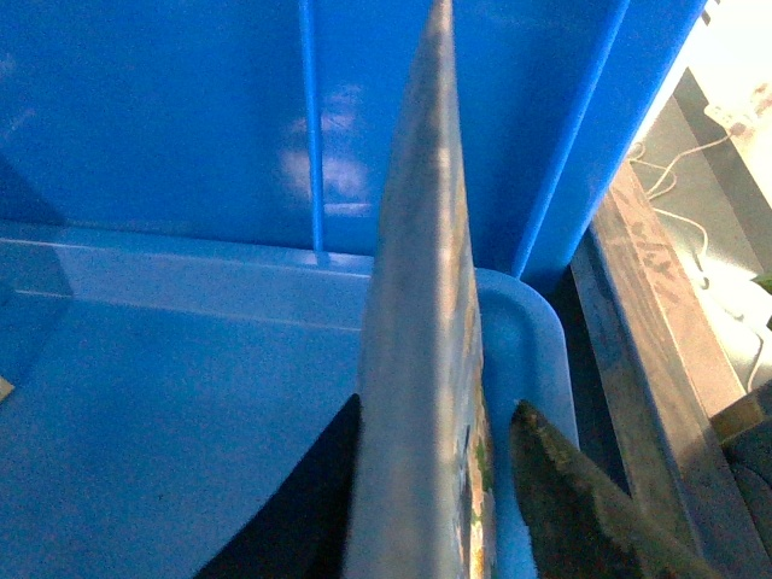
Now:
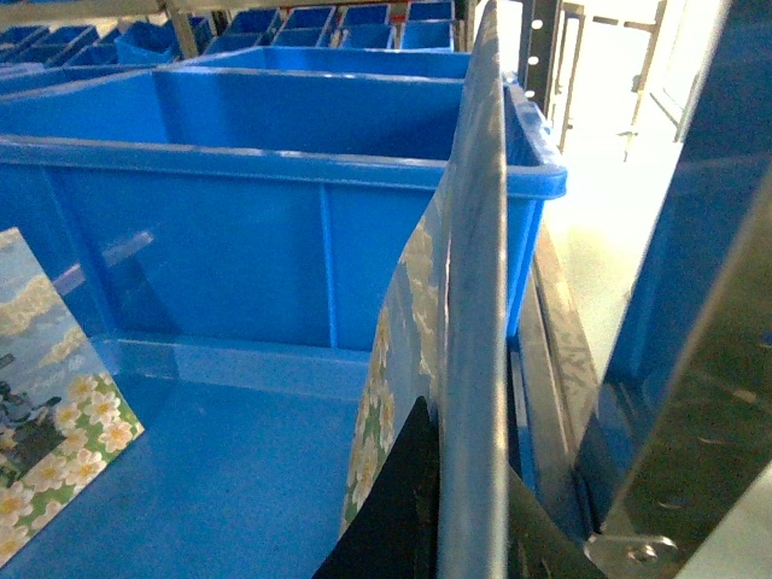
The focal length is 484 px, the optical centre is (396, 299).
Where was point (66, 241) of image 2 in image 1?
out of view
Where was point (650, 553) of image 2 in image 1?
out of view
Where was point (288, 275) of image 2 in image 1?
[238, 124]
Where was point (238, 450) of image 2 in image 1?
[173, 417]
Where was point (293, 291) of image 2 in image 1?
[248, 154]
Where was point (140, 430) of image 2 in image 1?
[7, 388]
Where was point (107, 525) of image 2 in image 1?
out of view
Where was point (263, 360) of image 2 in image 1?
[205, 269]
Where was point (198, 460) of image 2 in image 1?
[107, 437]
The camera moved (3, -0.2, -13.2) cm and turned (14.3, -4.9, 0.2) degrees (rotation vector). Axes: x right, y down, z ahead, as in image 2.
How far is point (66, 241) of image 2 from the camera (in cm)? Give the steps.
In image 1: out of view, so can't triangulate
Depth by eye: about 34.0 cm
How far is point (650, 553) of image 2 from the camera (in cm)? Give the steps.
In image 1: out of view, so can't triangulate
Depth by eye: about 23.1 cm
